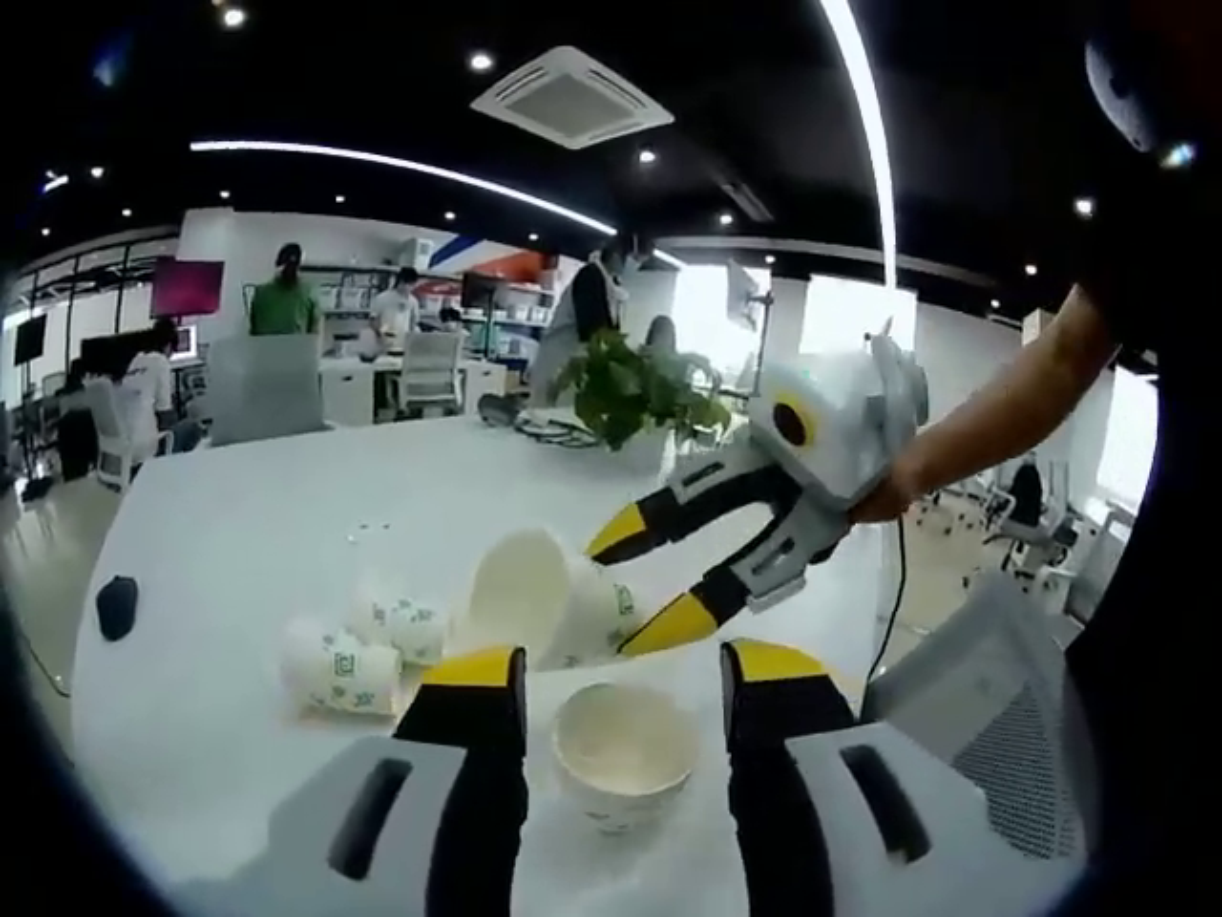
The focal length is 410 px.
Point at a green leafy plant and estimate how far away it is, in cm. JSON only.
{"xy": [631, 392], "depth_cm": 78.7}
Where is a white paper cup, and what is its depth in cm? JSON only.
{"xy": [388, 619], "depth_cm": 26.1}
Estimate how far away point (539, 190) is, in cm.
394.0
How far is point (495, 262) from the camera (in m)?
5.671
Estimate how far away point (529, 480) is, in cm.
76.9
